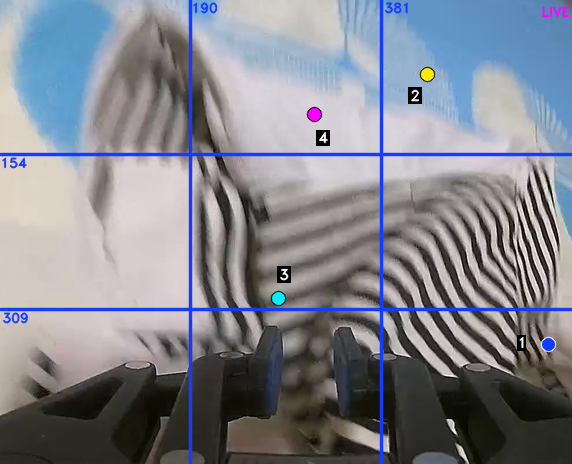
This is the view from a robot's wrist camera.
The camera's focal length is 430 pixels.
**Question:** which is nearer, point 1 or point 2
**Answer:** point 1

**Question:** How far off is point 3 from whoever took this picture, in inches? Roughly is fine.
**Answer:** ~10 inches

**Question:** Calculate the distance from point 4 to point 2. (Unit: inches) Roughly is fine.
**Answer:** ~7 inches

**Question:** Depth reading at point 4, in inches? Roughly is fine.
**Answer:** ~13 inches

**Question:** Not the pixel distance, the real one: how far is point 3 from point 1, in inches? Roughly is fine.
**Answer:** ~11 inches

